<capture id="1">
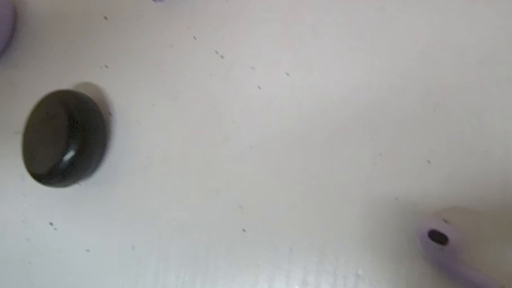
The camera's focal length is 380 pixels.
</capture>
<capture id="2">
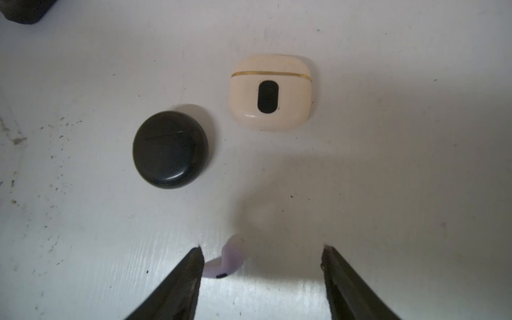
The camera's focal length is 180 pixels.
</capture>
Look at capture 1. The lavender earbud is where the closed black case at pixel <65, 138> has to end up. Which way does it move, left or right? right
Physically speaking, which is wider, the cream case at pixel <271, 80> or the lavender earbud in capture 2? cream case
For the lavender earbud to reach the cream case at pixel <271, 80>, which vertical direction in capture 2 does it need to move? up
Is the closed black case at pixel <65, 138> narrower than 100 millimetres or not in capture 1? Yes
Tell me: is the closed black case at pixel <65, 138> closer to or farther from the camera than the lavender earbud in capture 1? farther
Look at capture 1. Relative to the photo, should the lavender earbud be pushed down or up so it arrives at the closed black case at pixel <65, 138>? up
